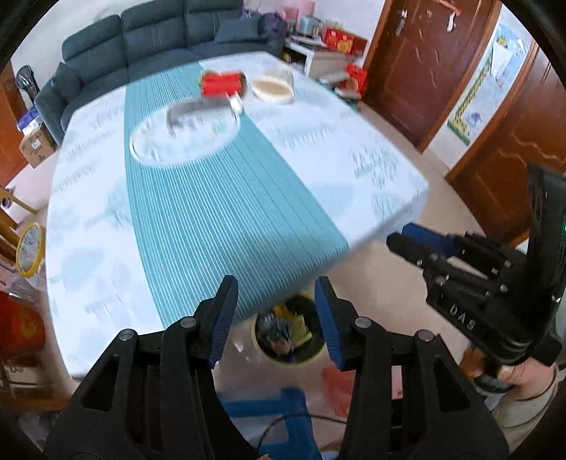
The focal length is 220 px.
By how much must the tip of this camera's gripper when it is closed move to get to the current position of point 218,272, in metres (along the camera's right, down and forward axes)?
(-0.073, 0.023, 0.124)

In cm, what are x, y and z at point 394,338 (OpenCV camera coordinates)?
(4.7, 4.6, 7.1)

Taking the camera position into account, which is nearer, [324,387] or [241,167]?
[241,167]

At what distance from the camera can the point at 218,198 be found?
0.305 metres

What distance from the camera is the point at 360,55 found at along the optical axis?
1.759 metres

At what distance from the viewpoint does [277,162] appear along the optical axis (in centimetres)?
35.3

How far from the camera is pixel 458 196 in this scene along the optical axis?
1606 mm

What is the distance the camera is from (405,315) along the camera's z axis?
980mm

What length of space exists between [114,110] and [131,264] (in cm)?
46.5

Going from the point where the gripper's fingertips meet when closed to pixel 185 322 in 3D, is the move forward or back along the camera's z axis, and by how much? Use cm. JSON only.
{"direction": "back", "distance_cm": 5.4}

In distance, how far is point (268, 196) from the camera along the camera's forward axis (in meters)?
0.318

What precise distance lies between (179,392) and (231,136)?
1.291ft

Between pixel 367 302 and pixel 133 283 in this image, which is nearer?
pixel 133 283

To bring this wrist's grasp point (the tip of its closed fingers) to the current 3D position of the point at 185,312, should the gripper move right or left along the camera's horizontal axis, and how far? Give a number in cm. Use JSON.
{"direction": "left", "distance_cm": 10.9}

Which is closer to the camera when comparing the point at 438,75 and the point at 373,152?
the point at 373,152

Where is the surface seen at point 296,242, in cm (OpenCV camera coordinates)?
(2.4, 2.3, 28.7)

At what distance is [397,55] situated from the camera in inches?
60.74

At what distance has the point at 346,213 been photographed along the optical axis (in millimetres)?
322

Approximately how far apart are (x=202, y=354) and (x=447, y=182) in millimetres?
2391

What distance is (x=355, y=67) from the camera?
1810mm

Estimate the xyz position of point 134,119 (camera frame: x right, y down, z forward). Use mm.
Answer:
(-333, -244, 381)

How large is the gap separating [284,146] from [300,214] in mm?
144

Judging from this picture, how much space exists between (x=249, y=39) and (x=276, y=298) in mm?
2199

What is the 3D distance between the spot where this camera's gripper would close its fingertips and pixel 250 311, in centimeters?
13.6

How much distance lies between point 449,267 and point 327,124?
0.382 m

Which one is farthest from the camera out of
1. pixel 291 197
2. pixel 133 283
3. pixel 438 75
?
pixel 438 75

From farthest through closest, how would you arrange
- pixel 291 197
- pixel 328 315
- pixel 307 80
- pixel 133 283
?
1. pixel 307 80
2. pixel 291 197
3. pixel 133 283
4. pixel 328 315
